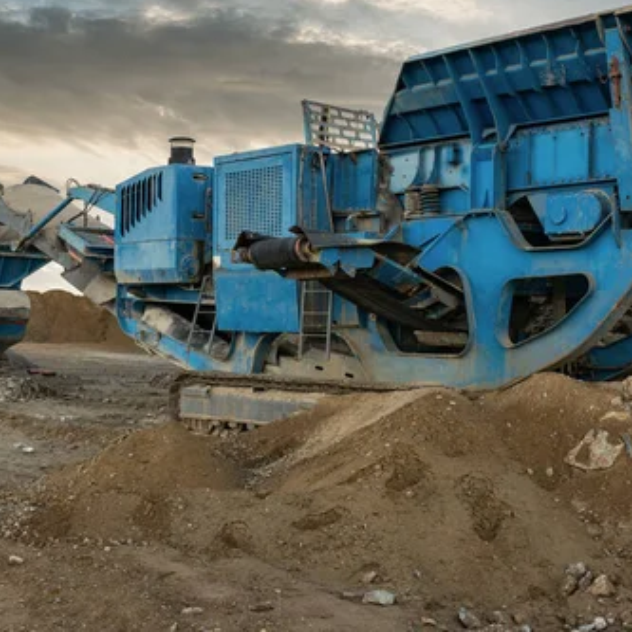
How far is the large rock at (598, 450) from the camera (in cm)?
659.8
